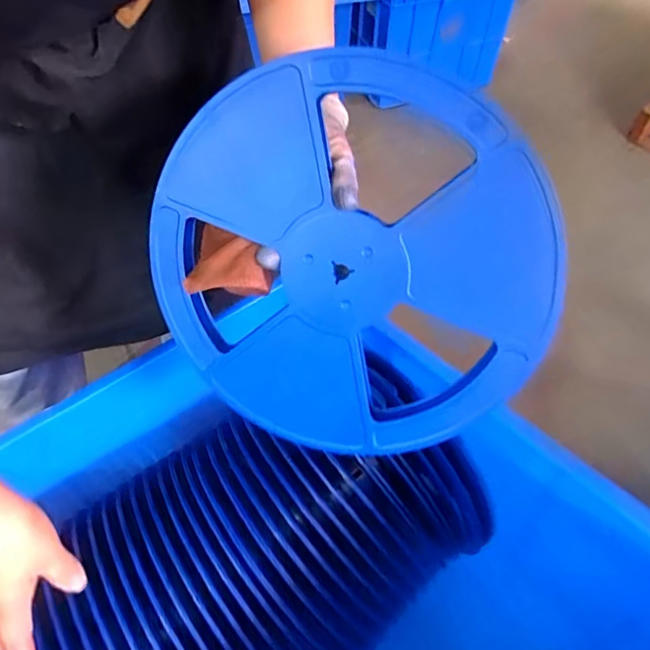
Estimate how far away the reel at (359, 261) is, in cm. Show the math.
Edges: (150, 251), (567, 251)
Actual span ≈ 33.7 cm
Apparent span = 567 − 150 = 417 px
Focal length ≈ 480 px
Depth = focal length × actual span / apparent span = 480 × 33.7 / 417 = 38.8 cm
